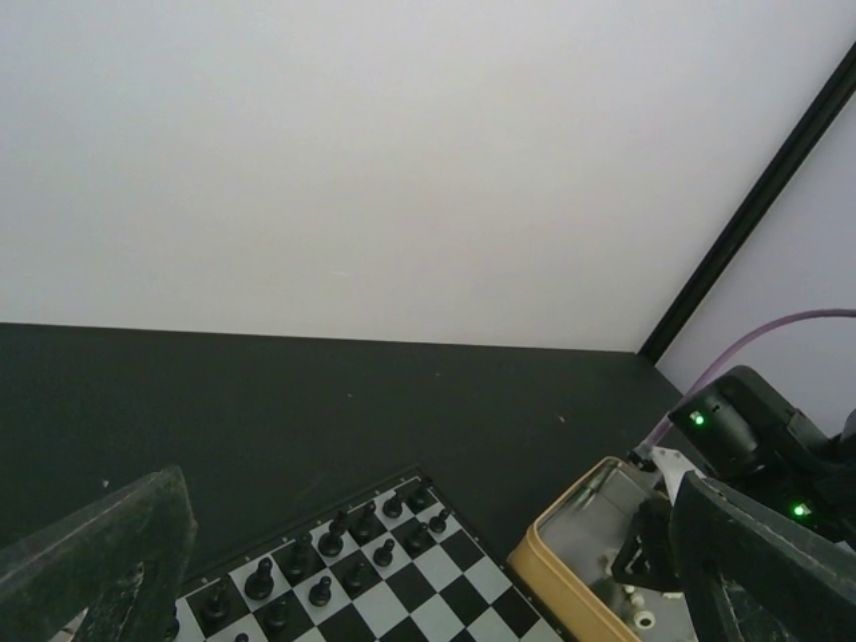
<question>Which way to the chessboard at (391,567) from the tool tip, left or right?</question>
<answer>Left</answer>
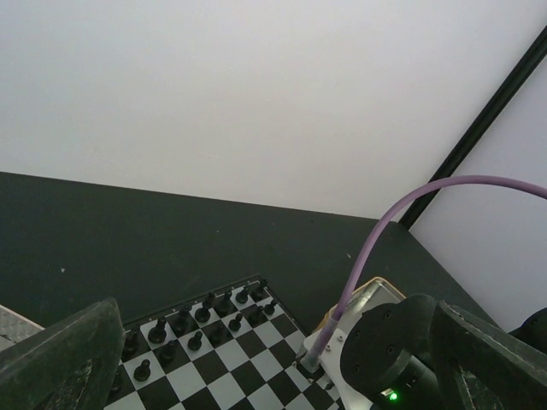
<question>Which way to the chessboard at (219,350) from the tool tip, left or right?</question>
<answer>Left</answer>
